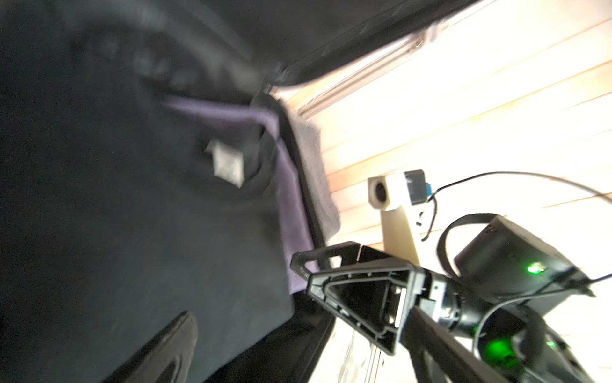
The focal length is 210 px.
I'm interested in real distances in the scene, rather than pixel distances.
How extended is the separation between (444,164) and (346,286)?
21.40 inches

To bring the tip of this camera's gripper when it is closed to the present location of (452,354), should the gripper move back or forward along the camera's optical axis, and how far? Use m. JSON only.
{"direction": "back", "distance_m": 0.028}

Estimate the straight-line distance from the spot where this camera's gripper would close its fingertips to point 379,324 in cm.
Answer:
10.2

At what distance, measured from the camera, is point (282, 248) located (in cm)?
27.3

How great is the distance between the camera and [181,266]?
155mm

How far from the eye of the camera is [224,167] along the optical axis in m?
0.200

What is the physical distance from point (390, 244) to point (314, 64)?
26.6cm

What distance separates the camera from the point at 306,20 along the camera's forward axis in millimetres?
250

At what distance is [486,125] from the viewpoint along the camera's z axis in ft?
1.718

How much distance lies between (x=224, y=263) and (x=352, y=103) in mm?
610

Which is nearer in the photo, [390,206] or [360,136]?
[390,206]

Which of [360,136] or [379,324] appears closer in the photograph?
[379,324]

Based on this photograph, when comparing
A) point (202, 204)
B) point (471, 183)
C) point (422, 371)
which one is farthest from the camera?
point (471, 183)

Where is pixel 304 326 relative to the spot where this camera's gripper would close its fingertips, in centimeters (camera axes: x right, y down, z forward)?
(0.7, 10.4, 18.2)

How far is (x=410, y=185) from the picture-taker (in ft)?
0.653

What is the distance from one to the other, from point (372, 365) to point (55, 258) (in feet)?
2.444

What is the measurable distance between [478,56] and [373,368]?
81.0 cm

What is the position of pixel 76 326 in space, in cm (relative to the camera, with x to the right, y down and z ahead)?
(-10.6, 5.7, 10.2)

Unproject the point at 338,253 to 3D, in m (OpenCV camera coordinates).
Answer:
(0.040, 0.055, 0.225)

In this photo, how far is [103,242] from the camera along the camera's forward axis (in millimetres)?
117

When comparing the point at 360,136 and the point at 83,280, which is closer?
the point at 83,280

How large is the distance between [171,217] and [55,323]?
0.074 meters

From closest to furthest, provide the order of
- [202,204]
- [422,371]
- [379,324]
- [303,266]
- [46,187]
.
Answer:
[422,371]
[46,187]
[379,324]
[202,204]
[303,266]

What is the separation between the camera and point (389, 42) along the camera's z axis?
0.283m

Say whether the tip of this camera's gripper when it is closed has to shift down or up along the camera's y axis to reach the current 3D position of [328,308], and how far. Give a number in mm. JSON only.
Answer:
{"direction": "down", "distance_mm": 29}

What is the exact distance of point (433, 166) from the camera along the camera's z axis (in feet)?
1.916

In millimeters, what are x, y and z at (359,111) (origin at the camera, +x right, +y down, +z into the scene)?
(180, -242, 651)
